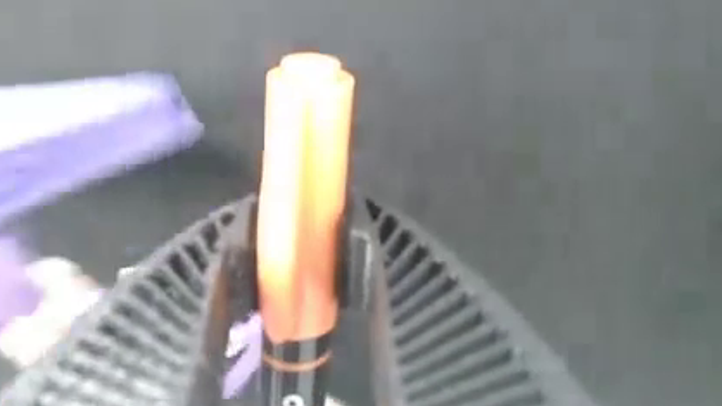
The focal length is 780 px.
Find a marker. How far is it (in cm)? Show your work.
Position in the image: (296, 234)
Edges: (260, 293), (335, 298)
Span in the image = √((335 − 260)² + (298 − 293)²) = 75 px
Physical span ≈ 1.3 cm
Distance from the camera = focal length × physical span ÷ span in the image = 780 × 1.3 ÷ 75 = 13.5 cm
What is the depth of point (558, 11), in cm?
29.1
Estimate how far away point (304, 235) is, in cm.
12.8
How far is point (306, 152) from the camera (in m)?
0.124
